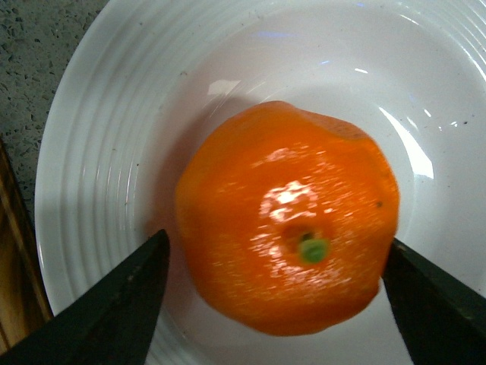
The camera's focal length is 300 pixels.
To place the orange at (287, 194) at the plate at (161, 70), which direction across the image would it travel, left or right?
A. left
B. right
A.

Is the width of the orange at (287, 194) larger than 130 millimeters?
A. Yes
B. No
B.

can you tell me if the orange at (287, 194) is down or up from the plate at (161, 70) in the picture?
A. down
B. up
A.

